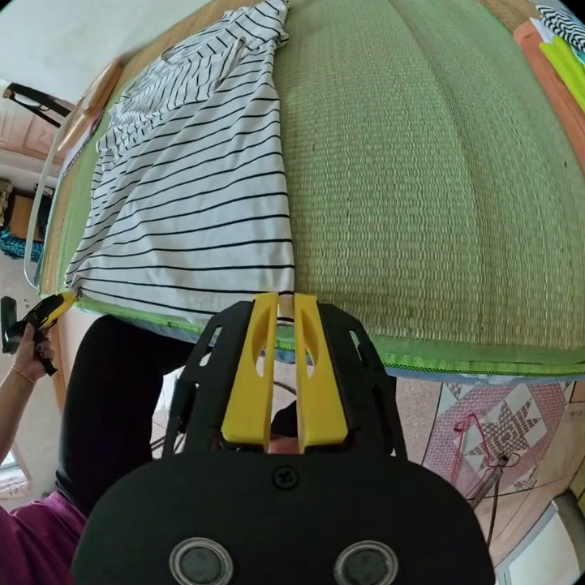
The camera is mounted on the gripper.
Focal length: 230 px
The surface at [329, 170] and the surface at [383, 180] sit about 5 cm from each other.
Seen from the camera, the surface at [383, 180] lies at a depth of 17 cm.
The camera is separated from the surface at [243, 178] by 21 cm.
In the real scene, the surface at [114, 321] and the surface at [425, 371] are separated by 42 cm, point to point.
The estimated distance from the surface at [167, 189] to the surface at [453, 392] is 86 cm.
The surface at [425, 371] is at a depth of 15 cm.
